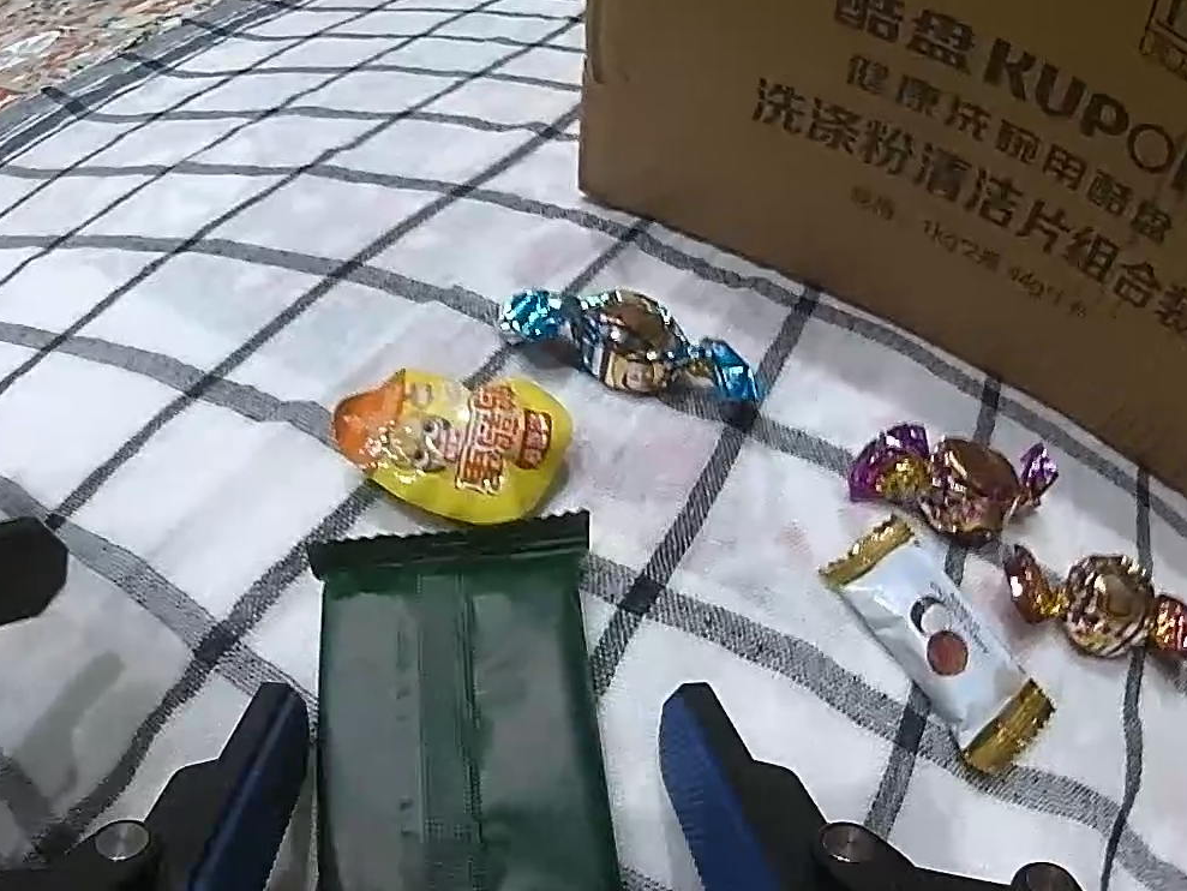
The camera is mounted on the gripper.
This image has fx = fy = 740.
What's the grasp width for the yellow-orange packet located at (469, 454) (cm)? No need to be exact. 3 cm or so.
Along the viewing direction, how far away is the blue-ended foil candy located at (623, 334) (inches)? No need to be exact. Approximately 7 in.
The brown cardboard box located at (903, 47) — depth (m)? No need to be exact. Depth: 0.13 m.
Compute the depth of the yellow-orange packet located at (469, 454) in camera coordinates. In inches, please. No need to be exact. 6 in.
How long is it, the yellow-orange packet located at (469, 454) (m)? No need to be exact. About 0.05 m.
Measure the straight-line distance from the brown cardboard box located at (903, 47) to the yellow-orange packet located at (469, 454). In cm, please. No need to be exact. Around 14 cm.
